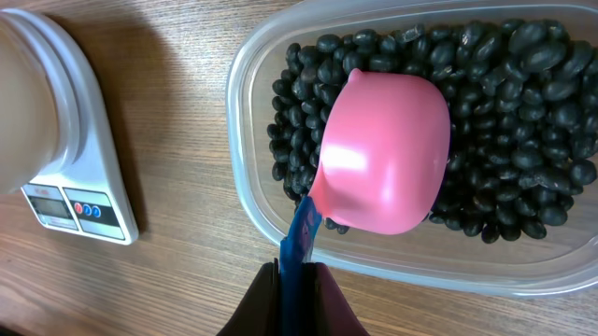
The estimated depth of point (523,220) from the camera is 13.3 centimeters.
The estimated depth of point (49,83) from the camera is 23.2 centimeters.
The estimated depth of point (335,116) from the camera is 12.8 centimeters.
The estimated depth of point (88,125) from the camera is 25.8 centimeters.
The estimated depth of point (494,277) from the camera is 12.2 centimeters.
